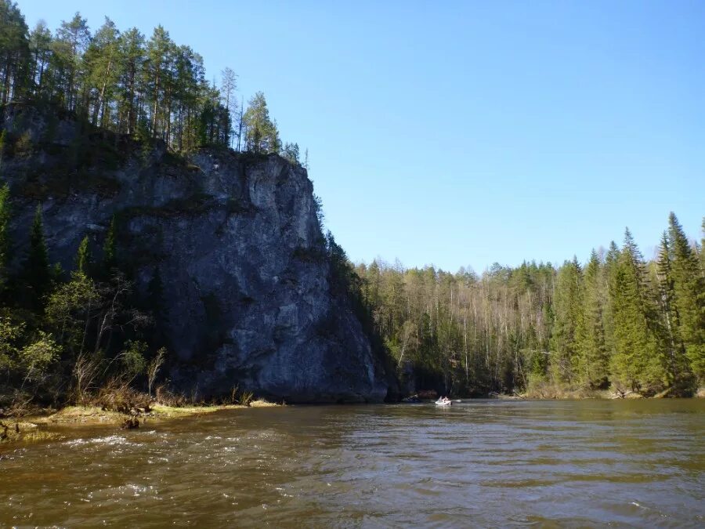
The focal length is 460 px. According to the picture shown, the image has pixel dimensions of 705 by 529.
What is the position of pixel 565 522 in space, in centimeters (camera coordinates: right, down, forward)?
(382, 462, 829)

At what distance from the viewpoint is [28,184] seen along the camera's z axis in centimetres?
4203

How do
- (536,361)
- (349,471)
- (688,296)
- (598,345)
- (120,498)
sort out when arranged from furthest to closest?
(536,361) → (598,345) → (688,296) → (349,471) → (120,498)

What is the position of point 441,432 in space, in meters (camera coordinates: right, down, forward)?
(4.35, 8.21, 22.62)

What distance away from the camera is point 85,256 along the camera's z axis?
3553 cm

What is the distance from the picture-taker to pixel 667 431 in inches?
816

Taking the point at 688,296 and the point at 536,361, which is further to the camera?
the point at 536,361

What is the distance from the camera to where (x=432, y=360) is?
260 feet

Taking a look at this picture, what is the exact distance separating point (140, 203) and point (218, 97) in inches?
916

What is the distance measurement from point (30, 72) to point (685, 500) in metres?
62.6

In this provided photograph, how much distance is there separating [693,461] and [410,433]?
11.4 meters

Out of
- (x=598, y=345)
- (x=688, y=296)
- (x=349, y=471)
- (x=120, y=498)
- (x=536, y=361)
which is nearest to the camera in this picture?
(x=120, y=498)

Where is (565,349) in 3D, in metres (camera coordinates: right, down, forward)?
(32.43, 12.97, 70.19)

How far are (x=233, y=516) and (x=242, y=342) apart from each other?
41582mm

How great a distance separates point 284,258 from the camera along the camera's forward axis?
179 ft

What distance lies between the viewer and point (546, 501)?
9617mm

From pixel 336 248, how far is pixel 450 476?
6014cm

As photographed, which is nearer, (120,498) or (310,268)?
(120,498)

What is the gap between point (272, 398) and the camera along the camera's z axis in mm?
51000

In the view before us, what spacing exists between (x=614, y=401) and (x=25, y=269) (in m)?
55.1

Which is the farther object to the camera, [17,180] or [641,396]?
[641,396]

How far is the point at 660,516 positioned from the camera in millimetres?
8633

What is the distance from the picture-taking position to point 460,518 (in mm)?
8570
